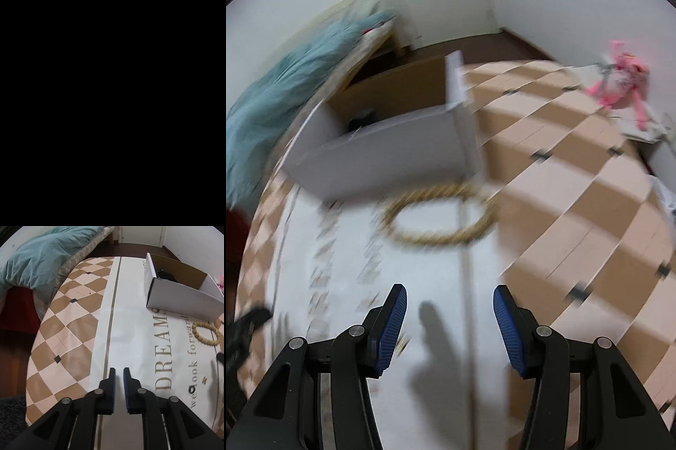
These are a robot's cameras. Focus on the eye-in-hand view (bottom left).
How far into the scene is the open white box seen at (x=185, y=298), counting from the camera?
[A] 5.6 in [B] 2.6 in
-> A
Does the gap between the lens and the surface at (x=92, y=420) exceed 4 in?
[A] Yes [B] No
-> B
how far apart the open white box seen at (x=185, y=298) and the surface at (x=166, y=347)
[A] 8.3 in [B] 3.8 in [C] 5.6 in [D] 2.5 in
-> B
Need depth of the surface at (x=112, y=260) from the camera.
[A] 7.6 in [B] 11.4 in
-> B
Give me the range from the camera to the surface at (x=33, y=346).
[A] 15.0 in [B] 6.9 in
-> B
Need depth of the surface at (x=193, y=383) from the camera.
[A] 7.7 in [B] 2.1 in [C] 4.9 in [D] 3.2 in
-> C
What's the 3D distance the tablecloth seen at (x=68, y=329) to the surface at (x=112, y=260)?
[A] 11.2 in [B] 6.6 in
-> A
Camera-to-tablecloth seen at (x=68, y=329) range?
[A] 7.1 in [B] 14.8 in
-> A
